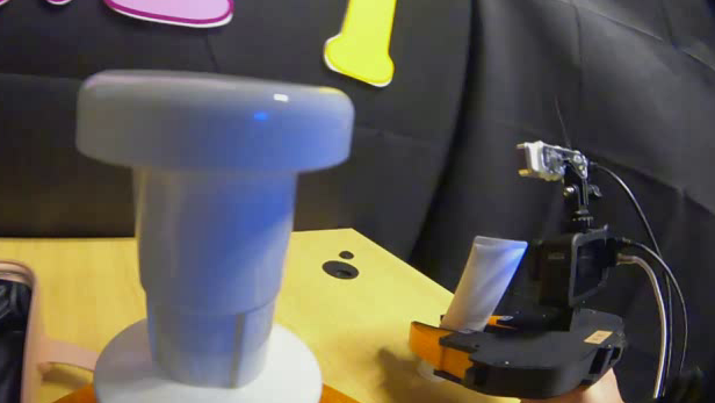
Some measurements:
Q: does the camera sit more than 10 cm from the spot at (41, 9)
A: yes
Q: Check: the spot at (468, 151) nearer than 40 cm to camera?
A: no
Q: Checking: how far is the spot at (161, 369) from my camera right now? I need it in centimeters. Number only.
A: 6.2
